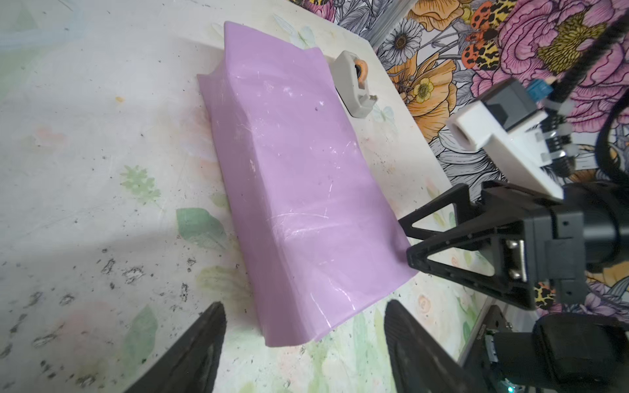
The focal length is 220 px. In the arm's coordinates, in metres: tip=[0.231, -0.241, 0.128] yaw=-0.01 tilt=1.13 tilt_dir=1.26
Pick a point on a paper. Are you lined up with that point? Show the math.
Paper: at (299, 190)
Where the gripper would land, going straight down: (226, 331)
Gap right in the picture: about 0.018 m
Gap up in the picture: about 0.086 m
Picture right, in the arm's axes = (cos(yaw), sin(yaw)) = (cos(-0.01), sin(-0.01)) = (1.000, -0.010)
Picture up, in the arm's axes = (-sin(yaw), cos(yaw)) = (0.010, 1.000)
Move = gap right * picture right + gap up * picture up = 0.018 * (1.000, -0.010) + 0.086 * (0.010, 1.000) = (0.019, 0.086) m
Target = tip + move = (0.231, -0.241) + (0.019, 0.086) = (0.250, -0.155) m
Length of the move = sqrt(0.019^2 + 0.086^2) = 0.088 m
Lined up (within 0.02 m)? 0.088 >= 0.02, so no
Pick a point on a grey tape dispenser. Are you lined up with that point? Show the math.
Grey tape dispenser: at (352, 85)
Where the gripper would land, going straight down: (226, 331)
Gap right in the picture: about 0.157 m
Gap up in the picture: about 0.380 m
Picture right, in the arm's axes = (cos(yaw), sin(yaw)) = (cos(-0.01), sin(-0.01)) = (1.000, -0.010)
Picture up, in the arm's axes = (-sin(yaw), cos(yaw)) = (0.010, 1.000)
Move = gap right * picture right + gap up * picture up = 0.157 * (1.000, -0.010) + 0.380 * (0.010, 1.000) = (0.161, 0.378) m
Target = tip + move = (0.231, -0.241) + (0.161, 0.378) = (0.392, 0.137) m
Length of the move = sqrt(0.161^2 + 0.378^2) = 0.411 m
Lined up (within 0.02 m)? 0.411 >= 0.02, so no
